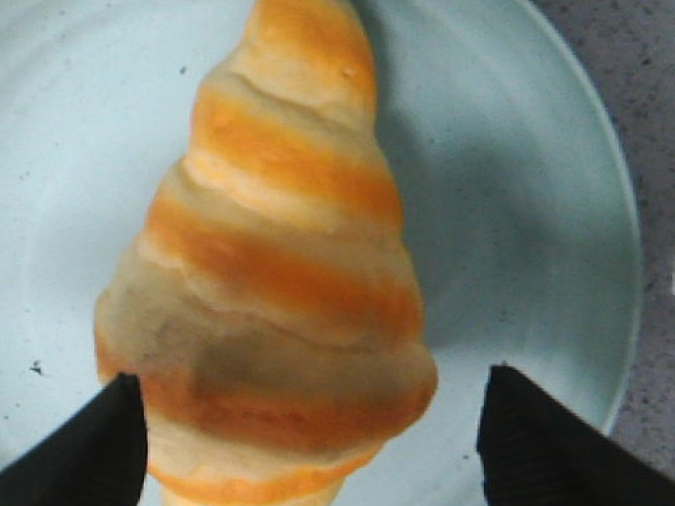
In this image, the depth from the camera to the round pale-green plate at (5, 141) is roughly 155 millimeters.
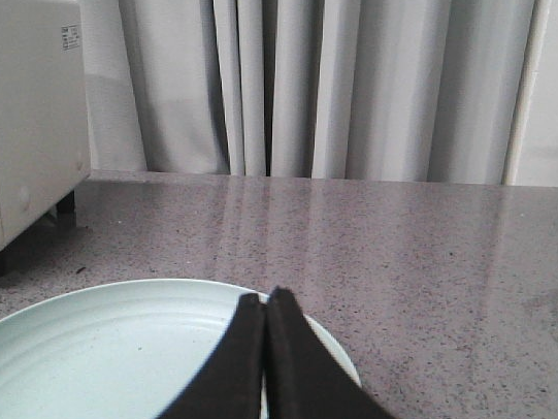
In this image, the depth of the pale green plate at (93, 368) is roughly 271 millimeters.
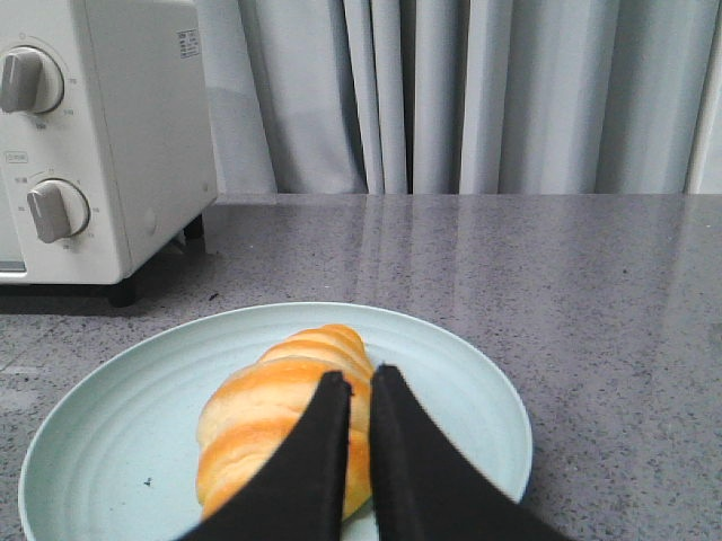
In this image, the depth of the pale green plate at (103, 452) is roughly 236 millimeters.
